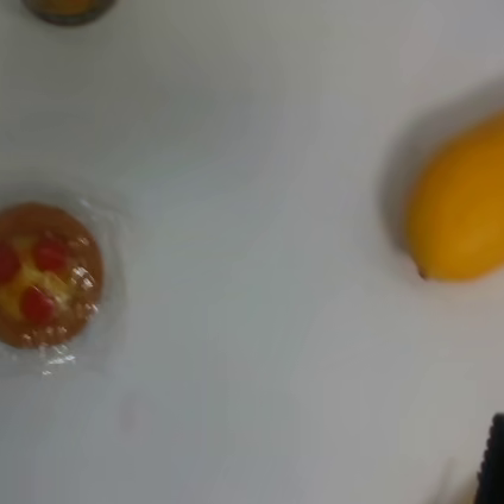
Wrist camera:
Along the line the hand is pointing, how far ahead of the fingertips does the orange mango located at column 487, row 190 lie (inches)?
~8.4 in
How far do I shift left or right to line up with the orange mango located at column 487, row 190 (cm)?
13.7 cm right
